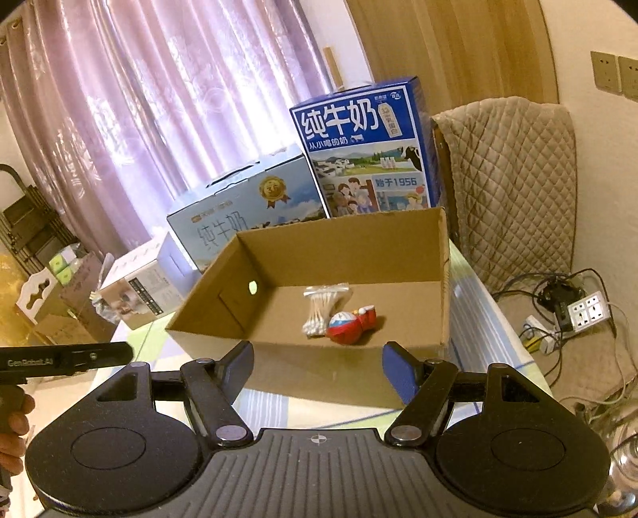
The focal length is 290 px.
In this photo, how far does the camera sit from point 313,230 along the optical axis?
1.448 feet

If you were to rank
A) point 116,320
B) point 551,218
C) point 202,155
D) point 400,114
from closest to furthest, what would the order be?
1. point 400,114
2. point 551,218
3. point 116,320
4. point 202,155

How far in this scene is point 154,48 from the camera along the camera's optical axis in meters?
0.938

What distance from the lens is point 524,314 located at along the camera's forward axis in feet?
2.193

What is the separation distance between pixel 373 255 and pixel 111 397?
1.328 ft

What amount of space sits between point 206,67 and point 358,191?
1.130m

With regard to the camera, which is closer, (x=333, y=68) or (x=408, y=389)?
(x=408, y=389)

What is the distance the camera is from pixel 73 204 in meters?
1.364

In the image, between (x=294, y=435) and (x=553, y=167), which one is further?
(x=553, y=167)

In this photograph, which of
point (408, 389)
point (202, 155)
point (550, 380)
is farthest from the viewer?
point (202, 155)

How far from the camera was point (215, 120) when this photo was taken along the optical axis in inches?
48.57

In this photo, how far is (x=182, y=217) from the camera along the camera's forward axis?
497mm

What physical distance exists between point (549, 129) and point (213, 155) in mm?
1383

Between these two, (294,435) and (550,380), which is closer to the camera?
(294,435)

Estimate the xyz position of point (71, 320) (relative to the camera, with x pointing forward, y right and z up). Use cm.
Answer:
(92.8, -105.0, -19.3)

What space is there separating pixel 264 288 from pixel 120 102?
1364mm

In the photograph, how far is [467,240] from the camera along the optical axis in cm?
62.2

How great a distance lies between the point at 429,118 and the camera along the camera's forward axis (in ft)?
1.630

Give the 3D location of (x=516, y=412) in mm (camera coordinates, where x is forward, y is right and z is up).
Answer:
(57, 49, -34)

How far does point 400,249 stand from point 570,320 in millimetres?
515

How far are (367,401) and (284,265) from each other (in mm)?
279

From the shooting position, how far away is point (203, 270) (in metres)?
0.568

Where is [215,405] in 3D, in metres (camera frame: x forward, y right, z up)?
(0.067, -0.026, -0.033)
